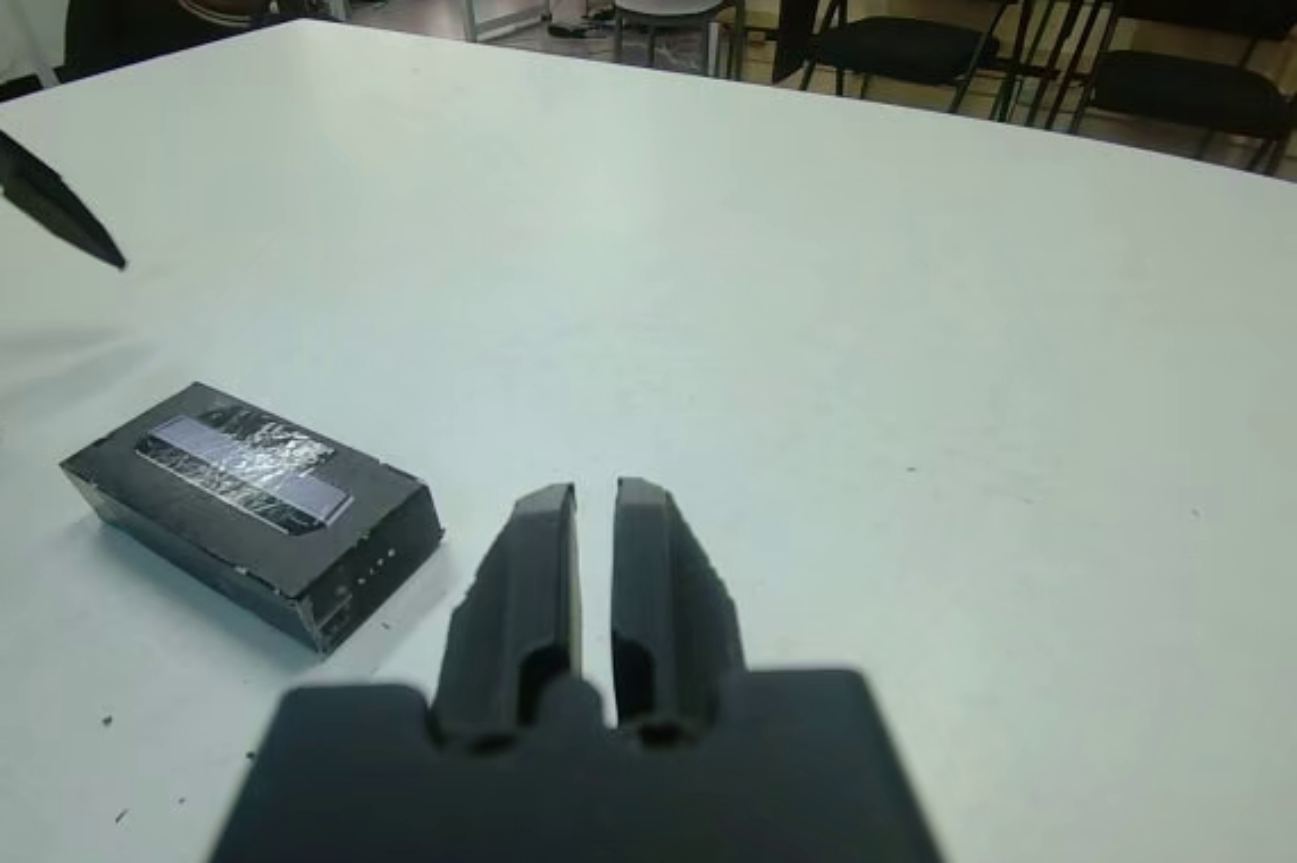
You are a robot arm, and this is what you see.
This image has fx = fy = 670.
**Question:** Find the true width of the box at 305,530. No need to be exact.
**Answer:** 2 in

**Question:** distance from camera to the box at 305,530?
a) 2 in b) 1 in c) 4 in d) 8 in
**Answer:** d

